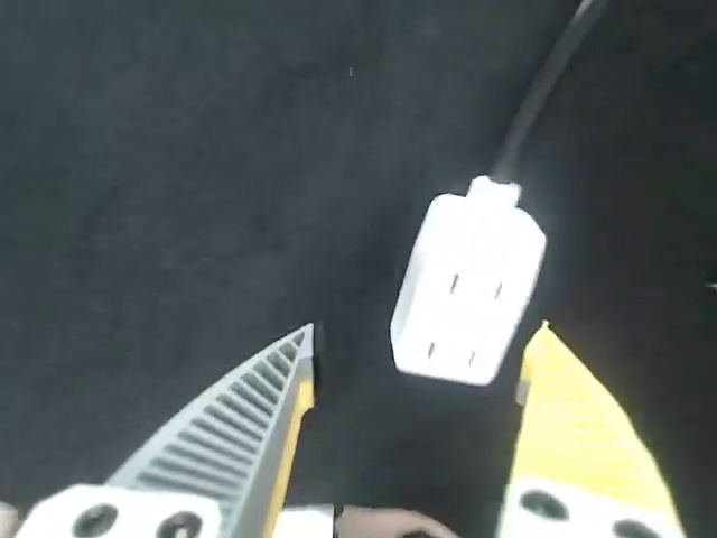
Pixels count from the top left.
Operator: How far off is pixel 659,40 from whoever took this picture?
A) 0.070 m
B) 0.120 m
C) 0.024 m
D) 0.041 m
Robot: B
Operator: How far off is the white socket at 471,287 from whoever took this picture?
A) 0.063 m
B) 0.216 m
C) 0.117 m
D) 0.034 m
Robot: C
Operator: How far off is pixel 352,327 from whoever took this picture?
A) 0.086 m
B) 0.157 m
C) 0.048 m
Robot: B
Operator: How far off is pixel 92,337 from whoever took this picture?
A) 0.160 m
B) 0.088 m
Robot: A
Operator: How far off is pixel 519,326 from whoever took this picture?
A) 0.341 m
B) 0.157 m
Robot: B
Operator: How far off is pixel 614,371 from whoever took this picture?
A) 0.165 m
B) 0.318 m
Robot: A
